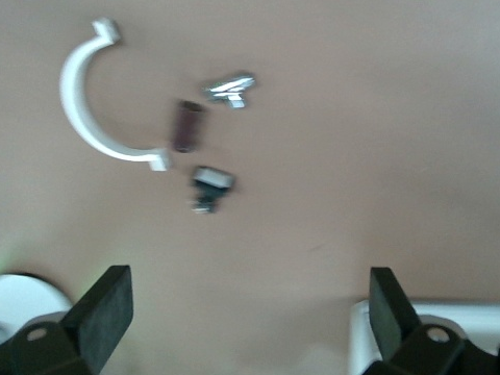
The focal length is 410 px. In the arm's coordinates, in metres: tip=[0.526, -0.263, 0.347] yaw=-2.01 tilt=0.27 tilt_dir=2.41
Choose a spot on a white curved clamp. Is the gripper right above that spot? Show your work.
White curved clamp: pixel (72, 94)
Going straight down, the gripper lands at: (289, 89)
Gap right in the image ≈ -0.271 m
Gap up in the image ≈ -0.001 m
Image right, in the arm's axes = (cos(yaw), sin(yaw)) = (cos(-2.01), sin(-2.01)) = (-0.425, -0.905)
Image up, in the arm's axes = (-sin(yaw), cos(yaw)) = (0.905, -0.425)
Move = gap right × image right + gap up × image up = -0.271 × (-0.425, -0.905) + (-0.001) × (0.905, -0.425) = (0.114, 0.246) m
New position = tip + move = (0.526, -0.263) + (0.114, 0.246) = (0.640, -0.017) m
Length of the move = √(0.114² + 0.246²) = 0.271 m
Lined up (within 0.02 m)? 0.271 ≥ 0.02, so no
